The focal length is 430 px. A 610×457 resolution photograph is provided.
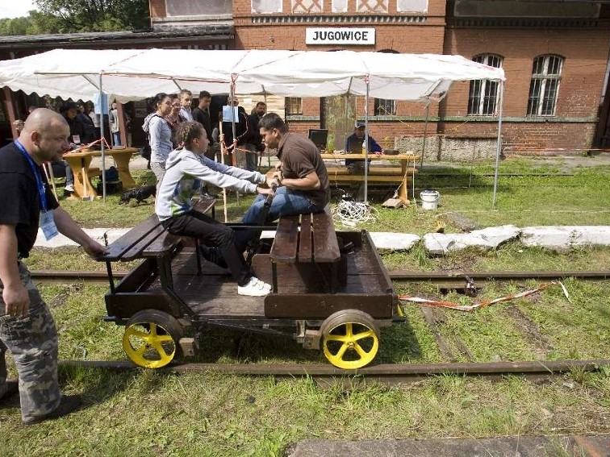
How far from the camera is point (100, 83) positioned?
7.97 meters

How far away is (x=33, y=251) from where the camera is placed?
617 cm

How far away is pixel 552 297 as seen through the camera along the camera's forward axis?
482 centimetres

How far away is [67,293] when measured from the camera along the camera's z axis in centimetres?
497

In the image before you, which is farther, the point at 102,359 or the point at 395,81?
the point at 395,81

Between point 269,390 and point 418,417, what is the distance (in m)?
1.08

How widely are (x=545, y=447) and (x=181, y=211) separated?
124 inches

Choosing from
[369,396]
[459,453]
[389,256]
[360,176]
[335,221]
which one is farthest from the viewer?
[360,176]

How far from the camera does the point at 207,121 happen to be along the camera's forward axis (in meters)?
9.29

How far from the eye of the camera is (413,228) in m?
7.44

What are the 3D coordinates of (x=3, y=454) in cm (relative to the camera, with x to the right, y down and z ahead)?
(-184, 138, 262)

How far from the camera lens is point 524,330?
13.7 feet

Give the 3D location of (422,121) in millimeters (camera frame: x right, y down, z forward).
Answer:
(4288, -3924, 15965)

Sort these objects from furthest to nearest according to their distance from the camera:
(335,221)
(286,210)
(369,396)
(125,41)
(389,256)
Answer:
(125,41), (335,221), (389,256), (286,210), (369,396)

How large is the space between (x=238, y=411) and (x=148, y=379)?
2.59 ft

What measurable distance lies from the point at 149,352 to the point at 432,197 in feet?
20.8

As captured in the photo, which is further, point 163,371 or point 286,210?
point 286,210

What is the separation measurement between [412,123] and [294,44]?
200 inches

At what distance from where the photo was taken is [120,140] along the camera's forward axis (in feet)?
50.1

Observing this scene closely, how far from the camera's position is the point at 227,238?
3848 mm

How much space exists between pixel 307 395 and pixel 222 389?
65 centimetres

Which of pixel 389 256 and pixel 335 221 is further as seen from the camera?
pixel 335 221

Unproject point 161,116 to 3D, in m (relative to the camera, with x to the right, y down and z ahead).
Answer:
(-2.31, -1.81, 6.97)
